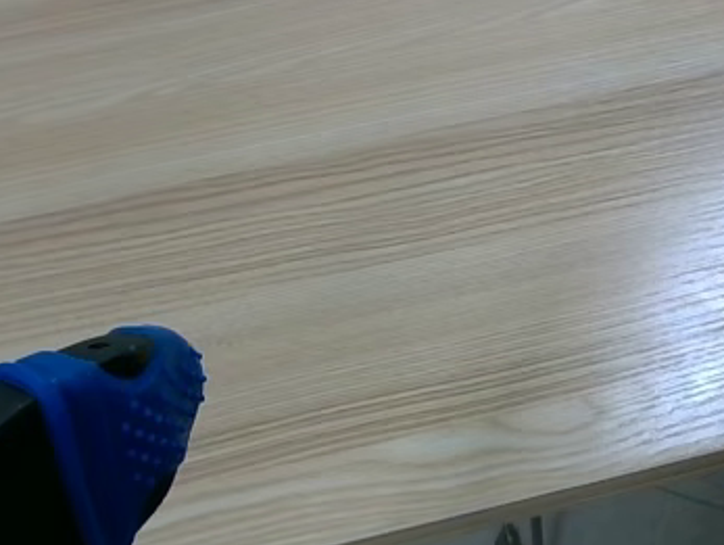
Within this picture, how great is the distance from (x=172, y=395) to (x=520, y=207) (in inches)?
11.11

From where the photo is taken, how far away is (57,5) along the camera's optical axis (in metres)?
0.552

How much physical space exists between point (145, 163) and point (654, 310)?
0.868 feet

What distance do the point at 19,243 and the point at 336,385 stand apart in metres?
0.185

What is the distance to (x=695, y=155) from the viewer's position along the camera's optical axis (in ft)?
1.219

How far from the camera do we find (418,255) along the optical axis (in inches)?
14.32

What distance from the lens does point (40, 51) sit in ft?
1.709

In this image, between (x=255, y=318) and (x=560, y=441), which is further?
(x=255, y=318)

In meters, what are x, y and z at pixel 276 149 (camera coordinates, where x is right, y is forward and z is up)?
(-0.042, 0.427, 0.062)

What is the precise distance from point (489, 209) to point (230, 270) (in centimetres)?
12.0

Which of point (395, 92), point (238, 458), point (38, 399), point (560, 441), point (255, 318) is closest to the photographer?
point (38, 399)

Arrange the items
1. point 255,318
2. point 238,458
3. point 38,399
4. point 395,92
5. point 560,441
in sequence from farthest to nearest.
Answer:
point 395,92 → point 255,318 → point 238,458 → point 560,441 → point 38,399

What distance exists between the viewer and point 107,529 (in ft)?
0.326

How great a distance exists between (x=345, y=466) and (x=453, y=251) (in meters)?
0.110

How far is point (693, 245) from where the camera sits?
338 mm

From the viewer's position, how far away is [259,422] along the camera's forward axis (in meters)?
0.324

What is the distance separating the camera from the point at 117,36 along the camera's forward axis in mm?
517

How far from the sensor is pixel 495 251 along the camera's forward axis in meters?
0.356

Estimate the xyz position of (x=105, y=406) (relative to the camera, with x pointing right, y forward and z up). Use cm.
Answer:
(-2.9, 9.7, -1.6)

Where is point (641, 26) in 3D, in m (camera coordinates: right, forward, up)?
(0.152, 0.440, 0.134)

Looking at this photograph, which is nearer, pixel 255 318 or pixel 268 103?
pixel 255 318

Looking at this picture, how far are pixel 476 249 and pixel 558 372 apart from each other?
0.073 metres

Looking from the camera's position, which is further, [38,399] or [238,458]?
[238,458]
